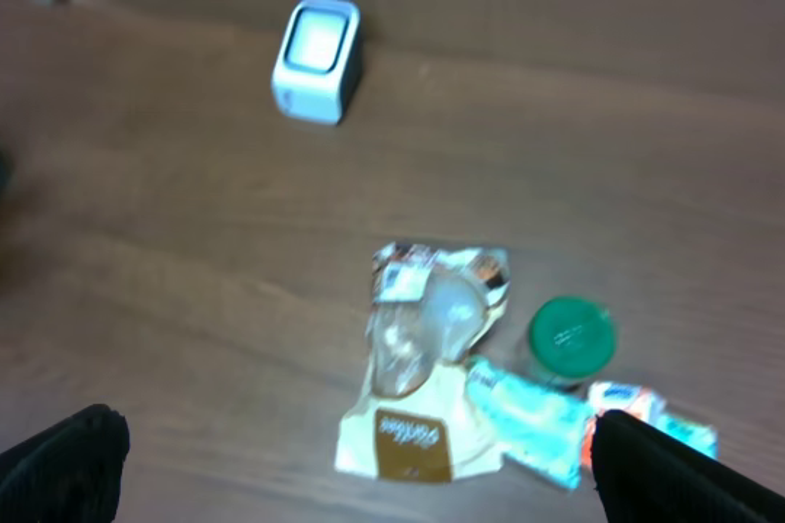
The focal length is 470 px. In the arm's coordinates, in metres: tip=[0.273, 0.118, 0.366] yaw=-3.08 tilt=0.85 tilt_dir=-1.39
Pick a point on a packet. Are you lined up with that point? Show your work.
Packet: pixel (538, 416)
Going straight down, the gripper lands at: (420, 458)
Gap right in the picture ≈ 0.103 m
Gap up in the picture ≈ 0.035 m
Picture right, in the arm's axes = (cos(yaw), sin(yaw)) = (cos(-3.08), sin(-3.08)) = (-0.998, -0.062)
Picture up, in the arm's axes = (-sin(yaw), cos(yaw)) = (0.062, -0.998)
Move = gap right * picture right + gap up * picture up = 0.103 * (-0.998, -0.062) + 0.035 * (0.062, -0.998) = (-0.101, -0.041) m
Goal = tip + move = (0.273, 0.118) + (-0.101, -0.041) = (0.172, 0.077) m
Length of the move = sqrt((-0.101)^2 + (-0.041)^2) = 0.109 m
Lined up (within 0.02 m)? 0.109 >= 0.02, so no
